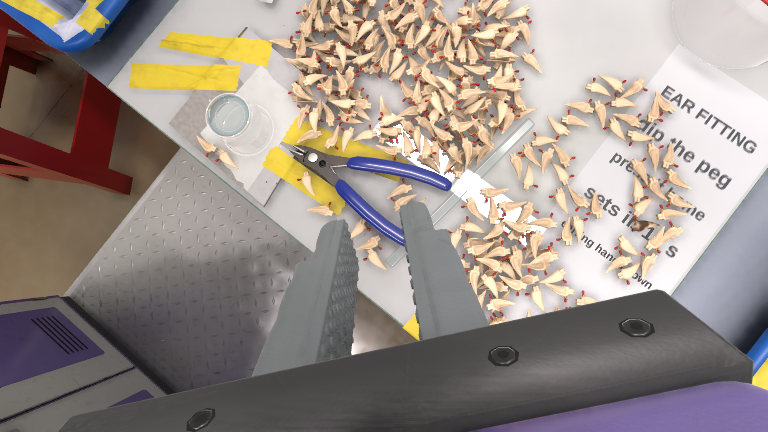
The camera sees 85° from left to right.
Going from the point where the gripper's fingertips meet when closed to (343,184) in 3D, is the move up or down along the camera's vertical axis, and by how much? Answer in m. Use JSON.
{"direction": "up", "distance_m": 0.034}

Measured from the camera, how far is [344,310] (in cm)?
13.7

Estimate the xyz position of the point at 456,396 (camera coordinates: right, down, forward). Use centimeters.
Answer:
(1.0, 2.6, 6.0)

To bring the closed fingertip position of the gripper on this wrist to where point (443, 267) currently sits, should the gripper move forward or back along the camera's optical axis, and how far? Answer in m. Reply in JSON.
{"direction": "back", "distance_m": 0.067}

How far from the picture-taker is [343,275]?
14.9 centimetres

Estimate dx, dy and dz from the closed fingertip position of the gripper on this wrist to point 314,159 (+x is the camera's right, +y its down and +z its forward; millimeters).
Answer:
(-54, -54, 151)

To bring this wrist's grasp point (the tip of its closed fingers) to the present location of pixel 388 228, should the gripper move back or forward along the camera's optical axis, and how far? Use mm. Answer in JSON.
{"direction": "forward", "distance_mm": 135}

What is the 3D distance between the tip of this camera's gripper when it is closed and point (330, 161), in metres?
0.167

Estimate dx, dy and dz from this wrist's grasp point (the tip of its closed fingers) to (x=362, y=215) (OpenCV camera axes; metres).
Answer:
(-0.014, -0.009, 0.139)

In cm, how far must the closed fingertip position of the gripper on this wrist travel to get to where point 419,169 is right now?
15.5

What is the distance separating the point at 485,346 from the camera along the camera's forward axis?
0.069 meters

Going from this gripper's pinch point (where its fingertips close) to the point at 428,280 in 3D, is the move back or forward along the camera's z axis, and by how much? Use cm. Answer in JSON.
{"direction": "back", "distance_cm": 7.2}

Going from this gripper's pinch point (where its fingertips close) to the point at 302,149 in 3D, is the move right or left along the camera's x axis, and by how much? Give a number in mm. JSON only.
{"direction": "left", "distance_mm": 64}

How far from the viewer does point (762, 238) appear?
1.033 ft

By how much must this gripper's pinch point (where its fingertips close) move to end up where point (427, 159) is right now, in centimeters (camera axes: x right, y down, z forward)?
(3.7, -5.4, 14.4)

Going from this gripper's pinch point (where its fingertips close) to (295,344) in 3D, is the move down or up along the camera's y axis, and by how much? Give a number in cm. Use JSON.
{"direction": "down", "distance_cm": 2.2}

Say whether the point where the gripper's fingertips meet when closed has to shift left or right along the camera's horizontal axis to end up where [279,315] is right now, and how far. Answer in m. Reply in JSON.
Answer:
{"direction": "left", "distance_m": 0.027}

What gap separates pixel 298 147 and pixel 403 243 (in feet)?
0.381
